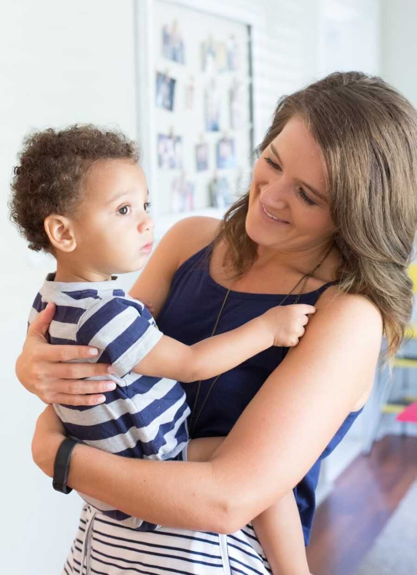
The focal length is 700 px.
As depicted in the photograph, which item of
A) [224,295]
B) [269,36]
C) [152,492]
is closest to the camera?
[152,492]

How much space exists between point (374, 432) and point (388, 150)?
3407 millimetres

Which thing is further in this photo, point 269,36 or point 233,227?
point 269,36

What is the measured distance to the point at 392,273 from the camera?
129 cm

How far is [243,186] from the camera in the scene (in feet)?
9.88

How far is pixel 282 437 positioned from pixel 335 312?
0.77 feet

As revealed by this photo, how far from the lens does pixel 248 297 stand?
54.6 inches

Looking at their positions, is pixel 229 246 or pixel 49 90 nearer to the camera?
pixel 229 246

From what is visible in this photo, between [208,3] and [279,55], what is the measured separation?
71cm

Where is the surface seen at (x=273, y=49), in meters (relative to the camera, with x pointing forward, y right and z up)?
(3.35, 0.31, 1.14)

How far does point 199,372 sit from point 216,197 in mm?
1887

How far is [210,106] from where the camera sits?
2910 mm

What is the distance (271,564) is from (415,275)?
325cm

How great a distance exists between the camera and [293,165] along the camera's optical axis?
125 centimetres

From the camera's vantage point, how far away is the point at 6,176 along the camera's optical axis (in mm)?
1958

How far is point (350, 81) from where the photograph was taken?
130cm

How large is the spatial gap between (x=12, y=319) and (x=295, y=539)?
1.11m

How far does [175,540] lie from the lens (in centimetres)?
119

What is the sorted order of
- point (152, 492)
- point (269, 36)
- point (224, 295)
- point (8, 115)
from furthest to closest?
point (269, 36), point (8, 115), point (224, 295), point (152, 492)

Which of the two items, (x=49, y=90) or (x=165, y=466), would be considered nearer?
(x=165, y=466)

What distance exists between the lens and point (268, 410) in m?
1.13

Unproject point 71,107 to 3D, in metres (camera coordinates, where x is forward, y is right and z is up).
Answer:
(2.15, -0.42, 0.55)

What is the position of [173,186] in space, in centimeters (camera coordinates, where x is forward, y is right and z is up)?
(271, -14, 39)
